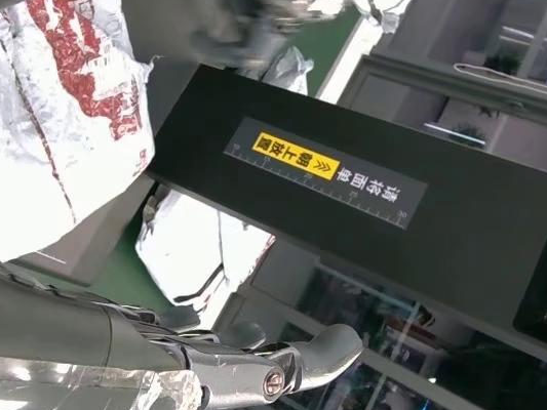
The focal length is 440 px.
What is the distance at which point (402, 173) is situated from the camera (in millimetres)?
415

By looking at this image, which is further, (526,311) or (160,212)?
(160,212)

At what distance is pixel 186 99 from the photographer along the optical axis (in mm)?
501

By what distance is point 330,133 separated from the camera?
44.5 cm

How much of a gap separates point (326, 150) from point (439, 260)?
14.7 centimetres

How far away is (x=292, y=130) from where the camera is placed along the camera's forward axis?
456 mm

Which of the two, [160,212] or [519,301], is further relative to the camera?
[160,212]

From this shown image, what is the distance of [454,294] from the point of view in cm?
36.9

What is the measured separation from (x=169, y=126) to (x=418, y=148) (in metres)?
0.26

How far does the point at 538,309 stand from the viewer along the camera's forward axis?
13.85 inches

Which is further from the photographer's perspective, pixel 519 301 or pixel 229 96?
pixel 229 96

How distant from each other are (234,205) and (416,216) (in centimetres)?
17.1

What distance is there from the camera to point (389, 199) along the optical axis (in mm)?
409

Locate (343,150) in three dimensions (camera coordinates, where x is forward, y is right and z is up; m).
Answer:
(0.436, 0.067, 0.053)

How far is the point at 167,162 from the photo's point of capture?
0.48 metres

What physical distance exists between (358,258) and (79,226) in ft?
0.91

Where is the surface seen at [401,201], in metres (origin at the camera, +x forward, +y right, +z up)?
(0.406, 0.114, 0.003)

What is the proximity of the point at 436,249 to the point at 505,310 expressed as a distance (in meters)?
0.07

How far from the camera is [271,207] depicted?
17.05 inches

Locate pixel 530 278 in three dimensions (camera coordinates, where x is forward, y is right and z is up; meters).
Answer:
(0.361, 0.203, -0.059)

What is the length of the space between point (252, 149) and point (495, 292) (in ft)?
0.84
